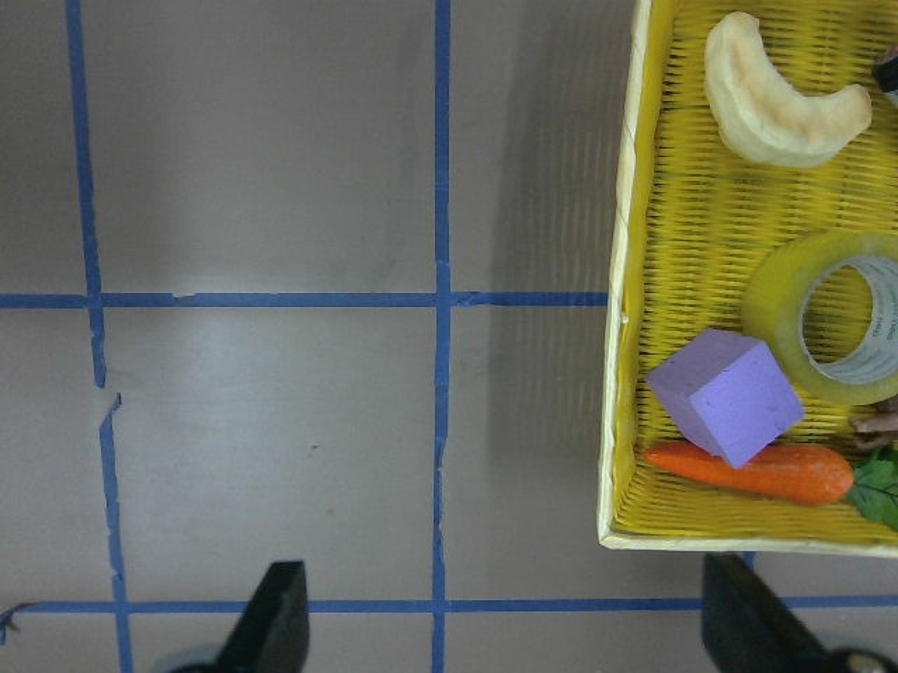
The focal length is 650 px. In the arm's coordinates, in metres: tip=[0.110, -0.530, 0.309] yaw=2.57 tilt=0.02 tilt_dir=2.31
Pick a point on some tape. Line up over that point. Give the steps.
Tape: at (783, 283)
Going straight down, the gripper lands at: (463, 371)
Error right in the picture ≈ 0.205 m
Error up in the picture ≈ 0.060 m
Picture right, in the arm's axes = (cos(yaw), sin(yaw)) = (cos(2.57), sin(2.57)) = (-0.841, 0.541)
Picture up, in the arm's axes = (-sin(yaw), cos(yaw)) = (-0.541, -0.841)
Move = error right × picture right + error up × picture up = 0.205 × (-0.841, 0.541) + 0.060 × (-0.541, -0.841) = (-0.205, 0.060) m
New position = tip + move = (0.110, -0.530) + (-0.205, 0.060) = (-0.095, -0.470) m
Length of the move = √((-0.205)² + 0.060²) = 0.214 m
Lined up already (within 0.02 m)? 0.214 ≥ 0.02, so no
